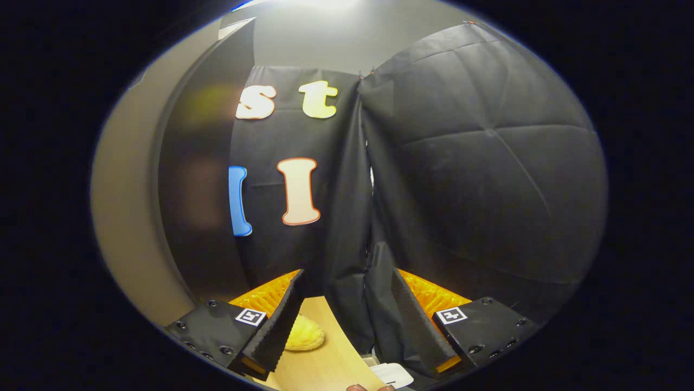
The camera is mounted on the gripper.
What distance separates the spot at [437, 224] from the camera?
Answer: The camera sees the spot at [437, 224] at a depth of 441 millimeters.
The spot at [383, 303] is how far from the spot at [293, 240]?
Answer: The Euclidean distance from the spot at [293, 240] to the spot at [383, 303] measures 511 millimeters.
Along the viewing direction, how far away is the spot at [383, 303]?
Answer: The distance from the camera to the spot at [383, 303] comes out to 638 millimeters.
Which one is more in the foreground, the spot at [362, 206] or the spot at [431, 98]?
Answer: Of the spot at [362, 206] and the spot at [431, 98], the one in front from the camera's view is the spot at [431, 98].
What's the camera depth reading for the spot at [243, 177]?
Answer: The spot at [243, 177] lies at roughly 563 millimeters from the camera.
